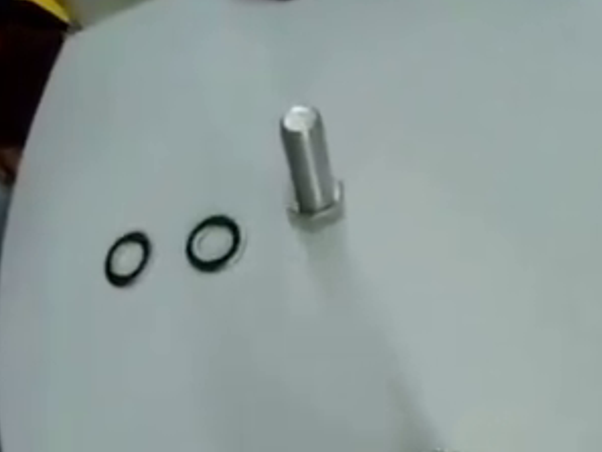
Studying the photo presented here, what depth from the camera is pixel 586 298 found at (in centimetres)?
18.3

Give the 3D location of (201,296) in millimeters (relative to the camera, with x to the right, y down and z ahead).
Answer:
(-54, 36, 225)

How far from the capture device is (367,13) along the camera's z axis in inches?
14.04

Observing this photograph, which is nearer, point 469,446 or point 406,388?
point 469,446

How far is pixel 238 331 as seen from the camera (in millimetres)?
211

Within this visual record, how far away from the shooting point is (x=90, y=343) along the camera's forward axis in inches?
8.83

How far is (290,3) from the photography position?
0.387m

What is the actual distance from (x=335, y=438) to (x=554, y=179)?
195 mm

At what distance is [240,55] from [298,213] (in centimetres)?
18.3

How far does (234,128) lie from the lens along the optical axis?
29.2 centimetres

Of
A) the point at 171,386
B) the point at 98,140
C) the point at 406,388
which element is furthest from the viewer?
the point at 98,140

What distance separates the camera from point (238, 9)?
1.301 ft

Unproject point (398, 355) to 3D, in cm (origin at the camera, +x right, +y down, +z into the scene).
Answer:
(4.4, 6.0, 18.9)

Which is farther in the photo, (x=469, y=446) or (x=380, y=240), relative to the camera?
(x=380, y=240)

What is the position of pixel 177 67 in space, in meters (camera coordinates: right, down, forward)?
(-0.116, -0.137, 0.353)

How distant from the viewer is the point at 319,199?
0.221m

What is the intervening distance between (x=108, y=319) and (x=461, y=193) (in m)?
0.216

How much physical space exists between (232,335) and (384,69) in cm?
21.5

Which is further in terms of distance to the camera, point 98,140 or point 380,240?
point 98,140

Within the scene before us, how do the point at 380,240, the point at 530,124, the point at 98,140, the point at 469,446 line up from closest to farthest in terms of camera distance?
1. the point at 469,446
2. the point at 380,240
3. the point at 530,124
4. the point at 98,140

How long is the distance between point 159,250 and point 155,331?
49 millimetres

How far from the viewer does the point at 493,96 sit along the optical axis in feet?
0.897

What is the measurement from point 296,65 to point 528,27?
21.0 cm
